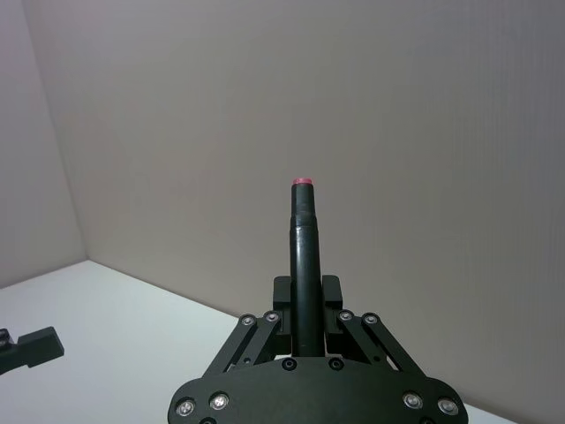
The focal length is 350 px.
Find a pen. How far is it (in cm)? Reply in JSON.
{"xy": [302, 248], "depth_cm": 17.1}
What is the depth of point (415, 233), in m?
0.286
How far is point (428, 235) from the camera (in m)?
0.279
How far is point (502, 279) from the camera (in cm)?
25.1
